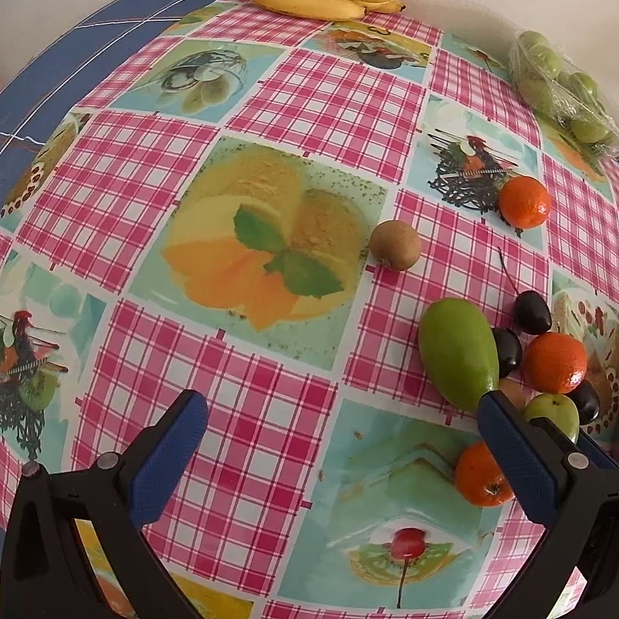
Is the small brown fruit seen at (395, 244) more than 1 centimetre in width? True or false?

True

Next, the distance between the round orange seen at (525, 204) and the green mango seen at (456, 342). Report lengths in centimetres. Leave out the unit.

11.3

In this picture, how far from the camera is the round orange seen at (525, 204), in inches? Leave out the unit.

6.8

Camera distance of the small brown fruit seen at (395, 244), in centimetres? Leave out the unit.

15.2

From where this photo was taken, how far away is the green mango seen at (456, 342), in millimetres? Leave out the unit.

133

